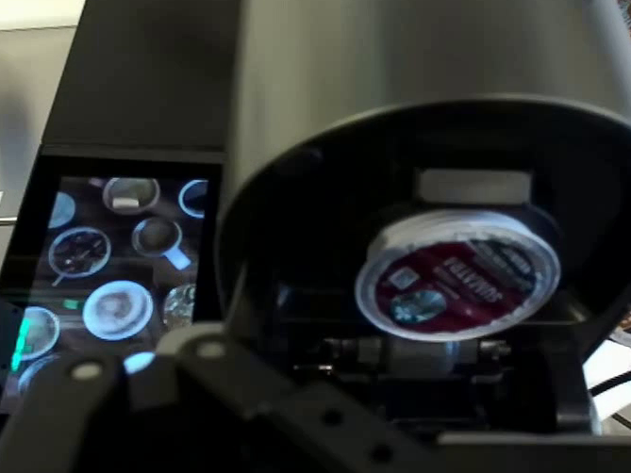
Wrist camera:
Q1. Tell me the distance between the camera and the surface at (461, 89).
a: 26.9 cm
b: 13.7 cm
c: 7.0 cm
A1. b

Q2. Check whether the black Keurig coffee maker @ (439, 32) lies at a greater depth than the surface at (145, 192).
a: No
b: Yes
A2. a

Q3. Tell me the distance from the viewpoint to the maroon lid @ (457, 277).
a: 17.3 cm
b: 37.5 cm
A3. a

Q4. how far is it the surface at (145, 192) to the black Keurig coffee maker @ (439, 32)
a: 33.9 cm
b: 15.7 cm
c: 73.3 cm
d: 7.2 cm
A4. b

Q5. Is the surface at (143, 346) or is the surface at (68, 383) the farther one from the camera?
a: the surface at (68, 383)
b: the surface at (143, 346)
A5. b

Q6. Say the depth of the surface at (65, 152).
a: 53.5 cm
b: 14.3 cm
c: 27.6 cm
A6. c

